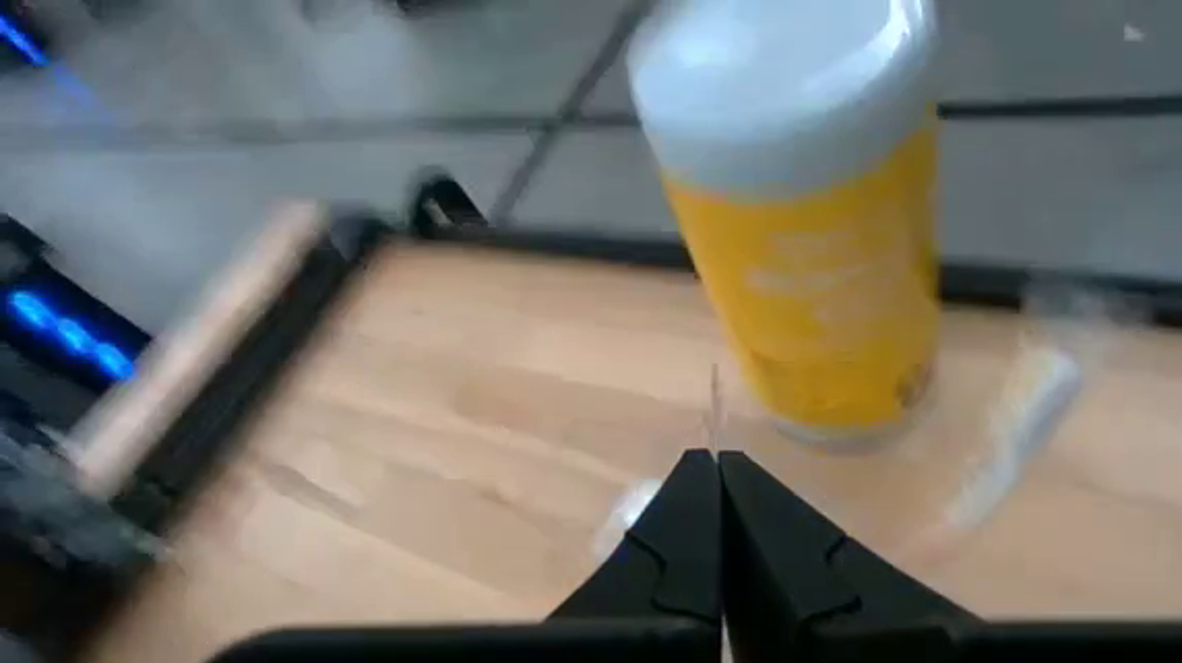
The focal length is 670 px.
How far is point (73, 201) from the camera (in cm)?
330.8
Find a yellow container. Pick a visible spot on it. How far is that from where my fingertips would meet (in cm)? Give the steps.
Where the fingertips would meet: at (723, 481), depth ≈ 10.9 cm
Yellow container: at (782, 100), depth ≈ 20.9 cm
Ahead = object depth - fingertip depth = 20.9 - 10.9 = 10.0 cm
Right of the fingertips ≈ 2.8 cm
Down from the fingertips ≈ -10.2 cm
Straight-line distance = sqrt(ahead^2 + right^2 + down^2) = sqrt(10.0^2 + 2.8^2 + (-10.2)^2) = 14.6 cm
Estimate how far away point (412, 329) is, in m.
0.549
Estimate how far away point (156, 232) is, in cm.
283.3
